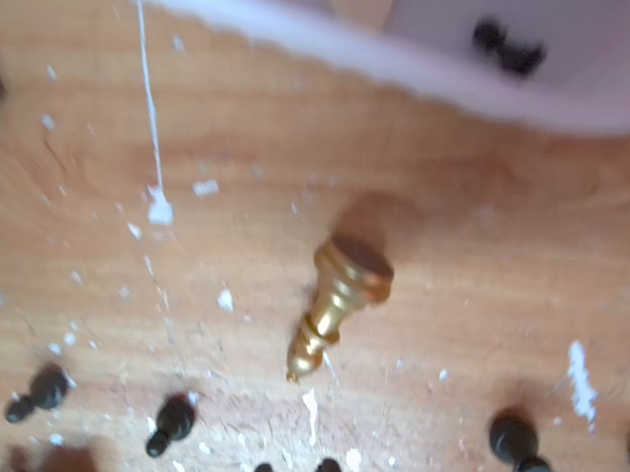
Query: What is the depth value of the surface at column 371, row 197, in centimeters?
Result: 16.7
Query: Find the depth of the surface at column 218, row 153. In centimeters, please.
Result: 17.1
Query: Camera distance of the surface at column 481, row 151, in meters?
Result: 0.163
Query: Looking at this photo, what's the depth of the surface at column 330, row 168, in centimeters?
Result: 16.7
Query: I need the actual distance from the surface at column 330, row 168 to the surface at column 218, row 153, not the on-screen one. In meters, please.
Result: 0.045
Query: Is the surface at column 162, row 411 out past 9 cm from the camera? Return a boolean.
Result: true
